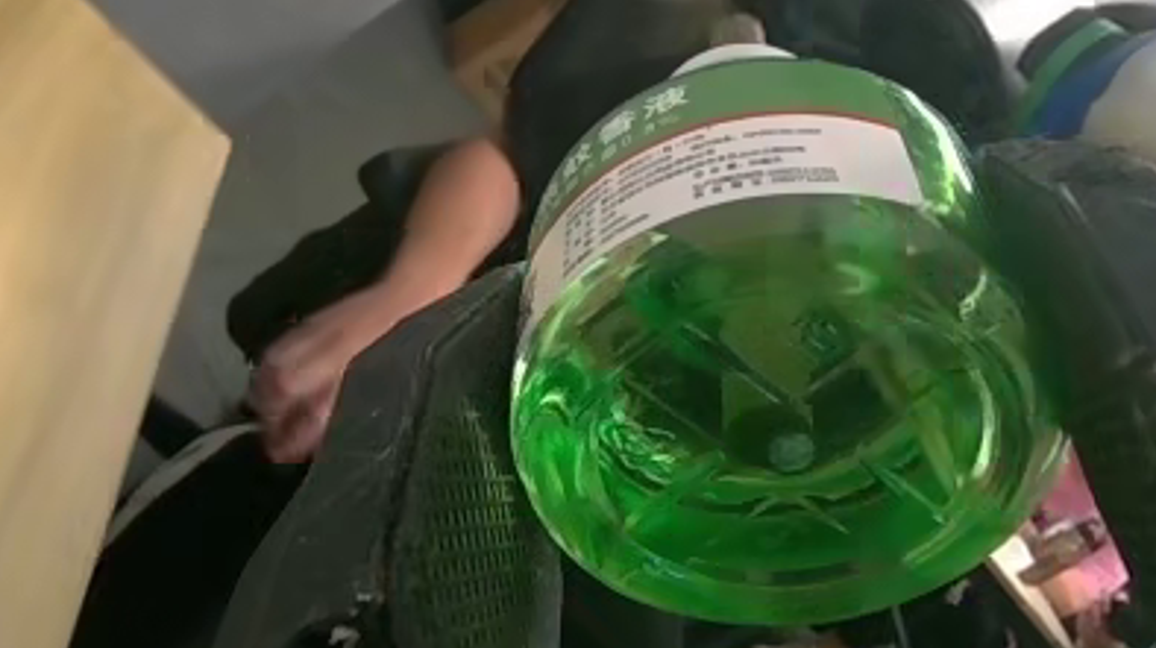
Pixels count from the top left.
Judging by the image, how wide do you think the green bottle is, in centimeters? 3.7
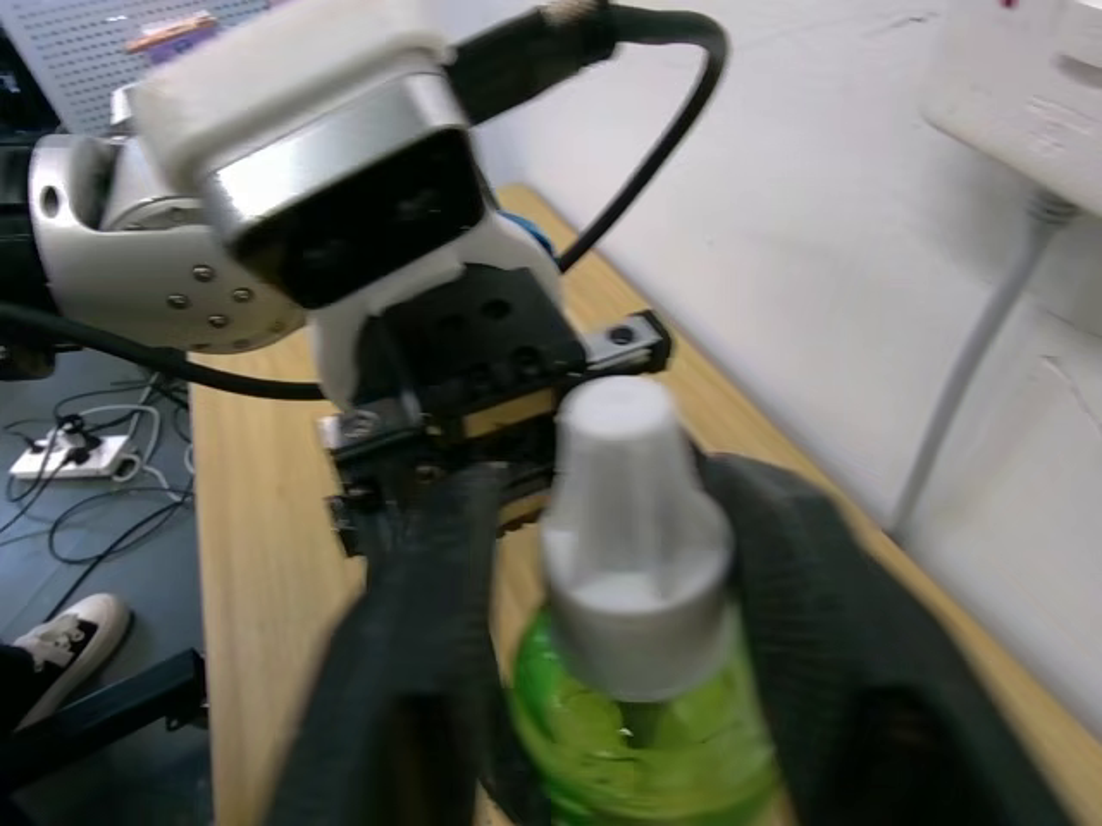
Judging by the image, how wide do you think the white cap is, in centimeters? 2.6
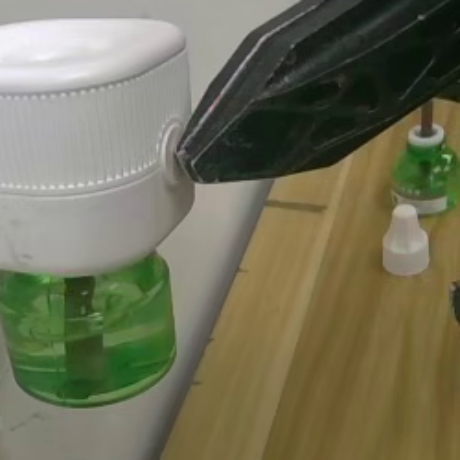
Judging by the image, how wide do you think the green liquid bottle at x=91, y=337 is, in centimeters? 3.8
